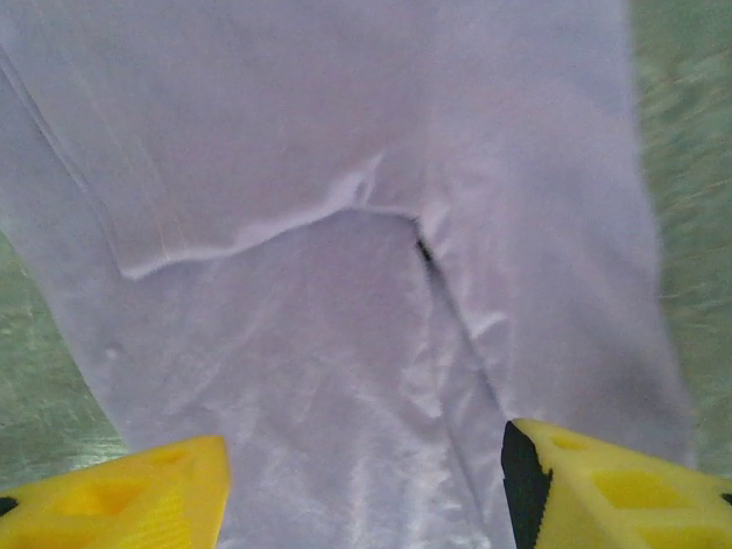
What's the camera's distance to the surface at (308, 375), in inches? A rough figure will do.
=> Roughly 7 inches from the viewpoint.
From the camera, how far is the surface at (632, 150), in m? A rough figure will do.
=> About 0.22 meters from the camera.
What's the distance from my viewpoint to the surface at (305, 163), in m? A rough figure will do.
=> That's 0.17 meters.
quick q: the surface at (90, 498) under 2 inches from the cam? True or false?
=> False
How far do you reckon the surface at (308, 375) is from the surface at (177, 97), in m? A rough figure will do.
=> Approximately 0.12 meters.
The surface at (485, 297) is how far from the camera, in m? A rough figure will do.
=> The camera is 0.21 meters from the surface at (485, 297).
